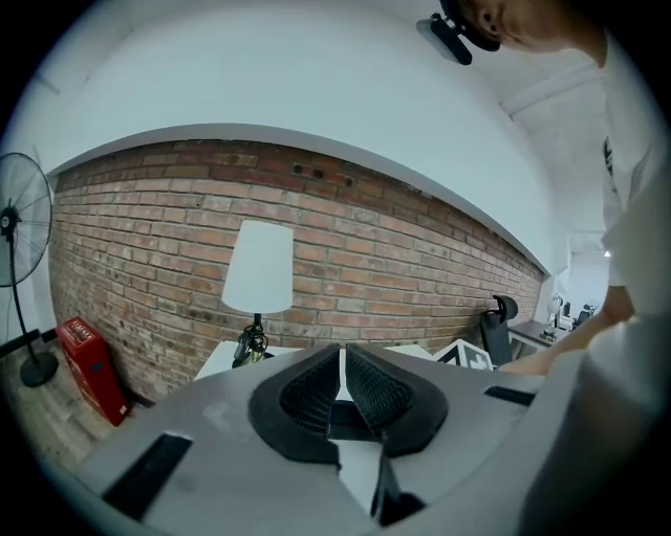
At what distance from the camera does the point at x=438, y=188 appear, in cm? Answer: ~52.5 cm
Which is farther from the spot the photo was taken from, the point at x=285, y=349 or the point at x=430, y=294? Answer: the point at x=430, y=294
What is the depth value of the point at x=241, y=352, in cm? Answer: ~29.8 cm
